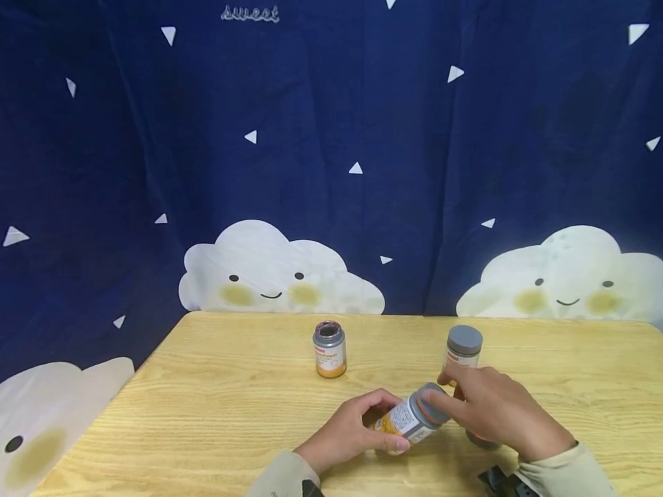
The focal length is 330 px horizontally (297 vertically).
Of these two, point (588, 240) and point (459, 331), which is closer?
point (459, 331)

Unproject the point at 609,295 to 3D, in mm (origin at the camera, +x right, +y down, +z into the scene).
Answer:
(554, 104, 608)

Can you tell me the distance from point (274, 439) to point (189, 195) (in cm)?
46.1

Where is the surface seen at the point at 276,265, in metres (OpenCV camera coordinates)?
(-0.108, 0.037, 0.676)

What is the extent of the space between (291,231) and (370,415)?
14.52 inches

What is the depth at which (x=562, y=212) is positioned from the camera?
0.535m

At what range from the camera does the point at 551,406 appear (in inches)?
18.95

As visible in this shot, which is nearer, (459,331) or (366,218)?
(459,331)

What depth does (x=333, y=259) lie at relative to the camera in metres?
0.651

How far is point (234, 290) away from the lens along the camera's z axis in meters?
0.714

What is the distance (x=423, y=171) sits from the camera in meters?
0.524

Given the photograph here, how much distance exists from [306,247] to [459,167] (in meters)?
0.318

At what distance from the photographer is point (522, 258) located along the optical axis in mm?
594

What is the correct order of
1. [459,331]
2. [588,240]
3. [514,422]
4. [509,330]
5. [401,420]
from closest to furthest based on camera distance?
[514,422] < [401,420] < [459,331] < [588,240] < [509,330]

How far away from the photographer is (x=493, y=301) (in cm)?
64.7

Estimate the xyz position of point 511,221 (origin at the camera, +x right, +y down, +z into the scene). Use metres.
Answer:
(0.318, -0.054, 0.557)

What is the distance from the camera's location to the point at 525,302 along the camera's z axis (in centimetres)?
64.1

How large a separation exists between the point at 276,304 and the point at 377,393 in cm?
34.2

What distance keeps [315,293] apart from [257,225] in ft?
0.639

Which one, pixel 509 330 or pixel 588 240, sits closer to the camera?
pixel 588 240

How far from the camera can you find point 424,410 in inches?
15.33

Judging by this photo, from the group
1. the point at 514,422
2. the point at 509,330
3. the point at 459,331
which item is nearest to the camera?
the point at 514,422

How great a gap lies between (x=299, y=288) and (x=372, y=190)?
0.913ft
